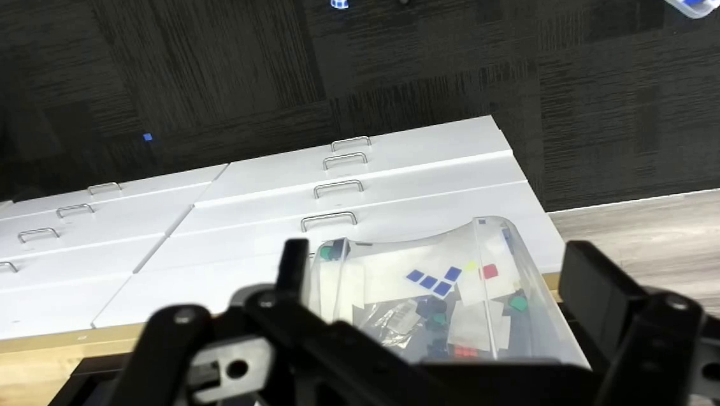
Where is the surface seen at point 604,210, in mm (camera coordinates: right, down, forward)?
(780, 24, 1514)

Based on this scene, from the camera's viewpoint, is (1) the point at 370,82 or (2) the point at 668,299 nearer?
(2) the point at 668,299

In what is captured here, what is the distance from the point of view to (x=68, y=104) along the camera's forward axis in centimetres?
148.5

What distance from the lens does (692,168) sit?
56.56 inches

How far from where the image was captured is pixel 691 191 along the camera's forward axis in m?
1.470

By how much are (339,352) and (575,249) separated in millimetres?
99

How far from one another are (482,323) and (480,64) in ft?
3.552

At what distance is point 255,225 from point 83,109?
0.906m

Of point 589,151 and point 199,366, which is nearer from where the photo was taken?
point 199,366

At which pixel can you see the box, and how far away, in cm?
(540, 314), 38.5 cm

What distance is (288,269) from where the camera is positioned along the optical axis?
133 mm

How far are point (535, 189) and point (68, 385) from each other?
132.8 cm

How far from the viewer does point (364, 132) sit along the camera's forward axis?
1.458m

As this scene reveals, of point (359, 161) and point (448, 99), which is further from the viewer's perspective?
point (448, 99)

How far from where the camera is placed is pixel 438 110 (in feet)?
4.624

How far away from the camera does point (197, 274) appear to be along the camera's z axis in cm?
85.4

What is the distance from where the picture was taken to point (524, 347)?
0.366 metres

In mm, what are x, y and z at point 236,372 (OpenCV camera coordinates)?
(-30, 41, 113)
